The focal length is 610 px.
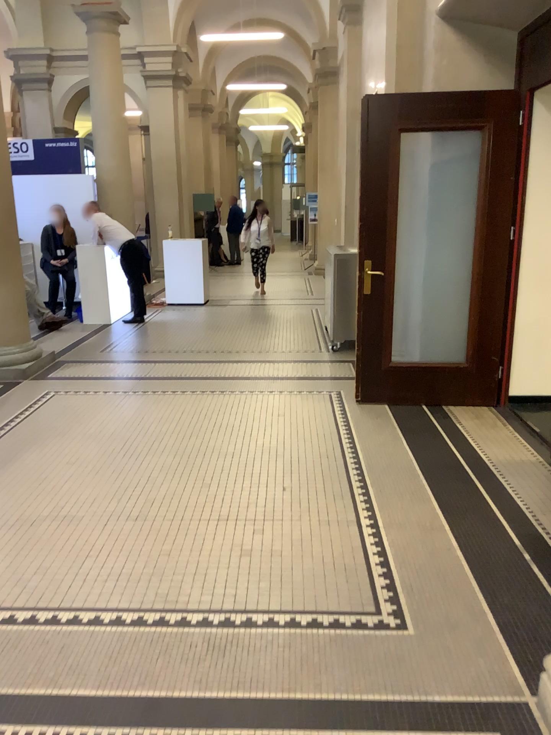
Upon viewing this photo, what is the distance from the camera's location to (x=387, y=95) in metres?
4.28

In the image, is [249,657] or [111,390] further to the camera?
[111,390]

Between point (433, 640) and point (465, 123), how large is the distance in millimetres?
3408

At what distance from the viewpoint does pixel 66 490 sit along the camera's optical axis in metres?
3.20

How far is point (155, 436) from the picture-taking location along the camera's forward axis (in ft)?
13.0

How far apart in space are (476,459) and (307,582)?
1.56 metres

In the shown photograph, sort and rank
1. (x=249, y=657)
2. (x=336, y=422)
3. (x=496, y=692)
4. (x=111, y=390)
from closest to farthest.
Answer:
(x=496, y=692)
(x=249, y=657)
(x=336, y=422)
(x=111, y=390)

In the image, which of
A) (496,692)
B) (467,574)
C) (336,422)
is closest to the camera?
(496,692)

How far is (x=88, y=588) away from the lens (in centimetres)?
240

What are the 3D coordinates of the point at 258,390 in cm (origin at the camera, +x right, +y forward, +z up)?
(-13, 493, -25)

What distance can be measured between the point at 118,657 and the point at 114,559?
0.59 meters

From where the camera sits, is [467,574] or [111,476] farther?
[111,476]

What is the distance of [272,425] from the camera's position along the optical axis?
416cm

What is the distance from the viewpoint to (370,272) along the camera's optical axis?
14.4ft

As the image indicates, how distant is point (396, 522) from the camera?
2859mm

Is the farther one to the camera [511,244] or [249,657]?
[511,244]

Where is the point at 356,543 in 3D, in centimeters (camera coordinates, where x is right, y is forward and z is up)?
(36, 269, -81)

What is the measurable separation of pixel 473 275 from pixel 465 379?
768mm

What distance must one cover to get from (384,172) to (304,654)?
10.5ft

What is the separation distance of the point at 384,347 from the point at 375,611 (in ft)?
8.25

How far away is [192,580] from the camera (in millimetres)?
2436

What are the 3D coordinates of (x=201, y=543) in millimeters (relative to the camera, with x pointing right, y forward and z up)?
(-326, 2701, -812)

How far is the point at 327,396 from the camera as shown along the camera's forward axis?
475cm
